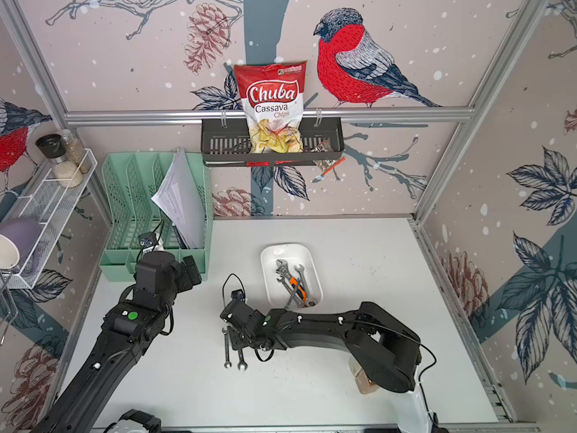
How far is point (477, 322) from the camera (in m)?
0.971
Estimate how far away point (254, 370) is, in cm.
86.4
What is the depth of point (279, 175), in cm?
116.8
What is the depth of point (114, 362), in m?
0.478
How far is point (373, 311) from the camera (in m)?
0.537
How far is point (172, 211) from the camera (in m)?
0.936
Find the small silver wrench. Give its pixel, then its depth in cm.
(227, 364), 87.7 cm
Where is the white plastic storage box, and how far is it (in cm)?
(292, 278), 103.9 cm
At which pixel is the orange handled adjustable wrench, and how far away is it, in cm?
(282, 268), 107.0 cm
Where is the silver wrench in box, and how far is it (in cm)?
(293, 292), 101.4 cm
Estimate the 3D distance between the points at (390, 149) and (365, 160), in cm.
8.4
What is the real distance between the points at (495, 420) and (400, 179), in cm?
78.2
